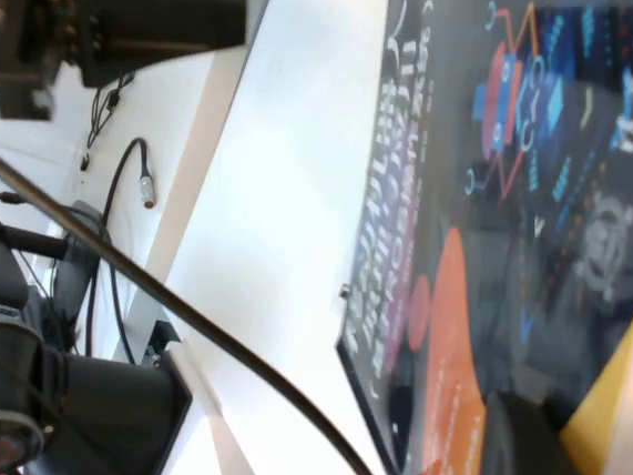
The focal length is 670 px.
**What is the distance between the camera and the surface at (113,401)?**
~0.479 m

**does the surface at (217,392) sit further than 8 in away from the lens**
Yes

